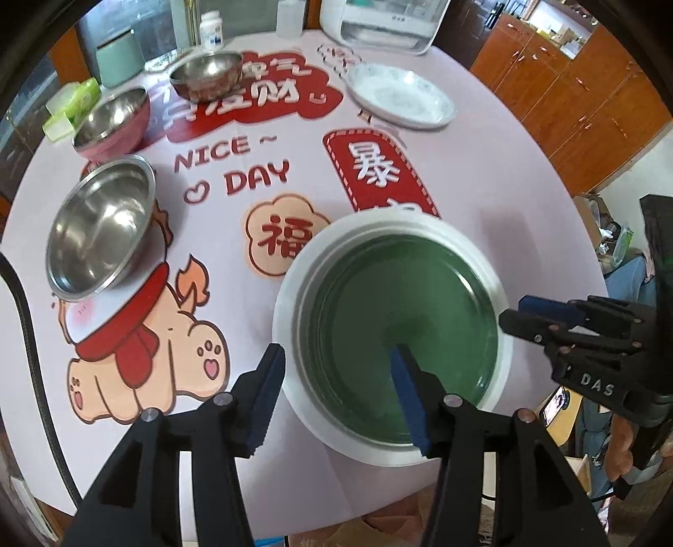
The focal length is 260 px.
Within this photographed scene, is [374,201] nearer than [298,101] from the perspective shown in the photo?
Yes

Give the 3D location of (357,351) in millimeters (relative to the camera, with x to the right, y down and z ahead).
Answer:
(18, 53, 203)

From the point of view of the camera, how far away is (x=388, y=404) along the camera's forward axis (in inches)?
7.58

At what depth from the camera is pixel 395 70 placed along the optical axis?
0.326 m

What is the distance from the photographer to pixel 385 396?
0.194m

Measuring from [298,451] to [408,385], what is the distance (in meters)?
0.138

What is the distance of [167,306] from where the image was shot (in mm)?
192

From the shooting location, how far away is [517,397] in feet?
0.709

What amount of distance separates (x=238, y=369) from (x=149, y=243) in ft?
0.498

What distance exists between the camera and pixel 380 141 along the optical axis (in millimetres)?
288

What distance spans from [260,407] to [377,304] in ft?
0.494

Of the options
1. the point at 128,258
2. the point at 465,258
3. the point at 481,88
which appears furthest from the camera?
the point at 481,88

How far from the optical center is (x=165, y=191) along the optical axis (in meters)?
0.223

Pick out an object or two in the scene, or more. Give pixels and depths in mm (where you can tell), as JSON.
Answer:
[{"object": "green plate", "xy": [400, 311], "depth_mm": 218}, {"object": "tabletop", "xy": [483, 177], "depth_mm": 305}, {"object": "white appliance", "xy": [380, 23]}]

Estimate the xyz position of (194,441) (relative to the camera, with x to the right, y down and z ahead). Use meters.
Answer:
(-0.039, 0.044, 0.055)

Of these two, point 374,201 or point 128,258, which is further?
point 374,201

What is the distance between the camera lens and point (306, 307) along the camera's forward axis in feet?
0.643

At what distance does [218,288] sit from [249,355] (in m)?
0.063
